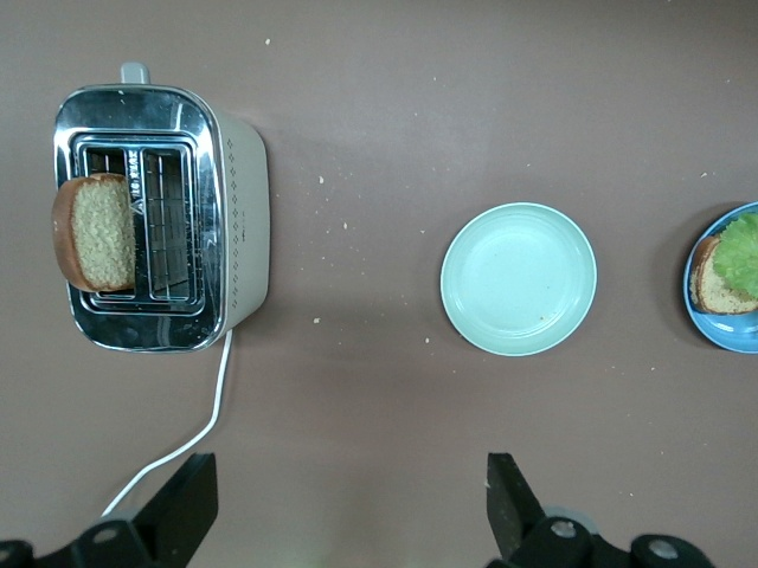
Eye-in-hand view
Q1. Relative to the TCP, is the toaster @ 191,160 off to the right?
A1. no

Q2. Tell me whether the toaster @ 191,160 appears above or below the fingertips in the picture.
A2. above

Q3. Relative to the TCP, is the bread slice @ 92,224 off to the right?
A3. no

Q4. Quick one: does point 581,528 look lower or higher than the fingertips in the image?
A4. lower

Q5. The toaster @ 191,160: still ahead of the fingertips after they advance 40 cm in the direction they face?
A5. no

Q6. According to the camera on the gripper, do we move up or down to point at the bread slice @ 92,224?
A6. up

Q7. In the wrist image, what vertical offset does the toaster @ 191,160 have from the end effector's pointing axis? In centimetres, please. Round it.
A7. up: 15

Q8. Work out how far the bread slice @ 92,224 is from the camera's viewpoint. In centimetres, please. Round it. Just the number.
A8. 39

